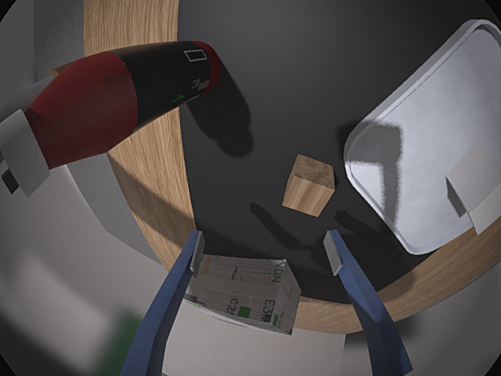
Prompt: Work out how far the block near (309, 186) is from the camera's viewpoint. A rough figure will do.
Response: approx. 13cm

Prompt: How far do the arm's fingertips sit from the box near (246, 292)? A rough figure will do.
Response: approx. 16cm

Prompt: Teleop check — nudging the hand 10cm forward, would it still be short of pixel (228, 200)?
Response: no

Prompt: Quick one: fingertip distance to the bottle? A rough figure will do.
Response: approx. 12cm

Prompt: Horizontal alignment with the block near (309, 186) requires moving which way, left or right?
Response: right

Prompt: sideways move needed to align with the tray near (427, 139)? A rough figure will do.
Response: right 13cm

